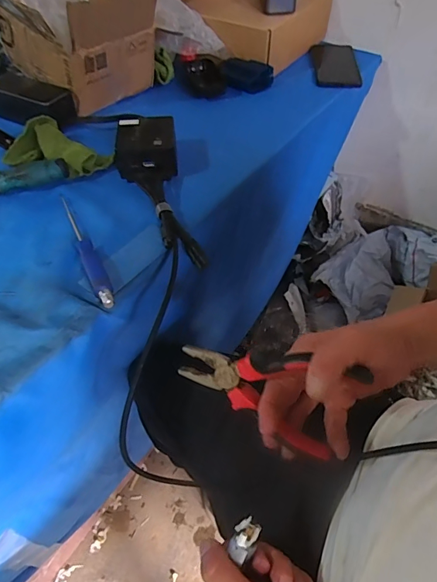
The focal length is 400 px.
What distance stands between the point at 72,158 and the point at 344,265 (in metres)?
0.694

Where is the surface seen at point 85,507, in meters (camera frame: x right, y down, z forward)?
(-0.201, 0.327, 0.602)

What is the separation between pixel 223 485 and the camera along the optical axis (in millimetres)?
549

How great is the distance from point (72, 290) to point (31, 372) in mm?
90

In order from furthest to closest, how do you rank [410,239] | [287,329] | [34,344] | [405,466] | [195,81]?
[287,329] → [410,239] → [195,81] → [34,344] → [405,466]

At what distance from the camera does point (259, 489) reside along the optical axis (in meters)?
0.548

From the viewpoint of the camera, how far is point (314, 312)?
1042 millimetres

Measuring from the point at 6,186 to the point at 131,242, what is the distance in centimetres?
18.5

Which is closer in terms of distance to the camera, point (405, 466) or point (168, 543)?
point (405, 466)

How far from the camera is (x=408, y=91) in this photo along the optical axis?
30.45 inches

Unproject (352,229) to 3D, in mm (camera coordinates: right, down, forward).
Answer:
(327, -149, 974)

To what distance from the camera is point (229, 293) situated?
70.0 cm

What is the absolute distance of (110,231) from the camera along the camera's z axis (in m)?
0.454

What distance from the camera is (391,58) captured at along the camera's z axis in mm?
755

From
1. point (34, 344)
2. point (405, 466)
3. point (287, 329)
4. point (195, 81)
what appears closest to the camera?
point (405, 466)

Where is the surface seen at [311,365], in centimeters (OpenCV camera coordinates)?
(6.9, 5.5, 29.6)

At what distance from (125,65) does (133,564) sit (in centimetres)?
90.0

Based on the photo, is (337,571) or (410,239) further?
(410,239)

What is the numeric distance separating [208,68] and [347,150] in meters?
0.402

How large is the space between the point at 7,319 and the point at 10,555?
34.6 cm

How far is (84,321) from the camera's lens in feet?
1.244

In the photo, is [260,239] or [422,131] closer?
[260,239]

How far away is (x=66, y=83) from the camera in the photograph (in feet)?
1.915
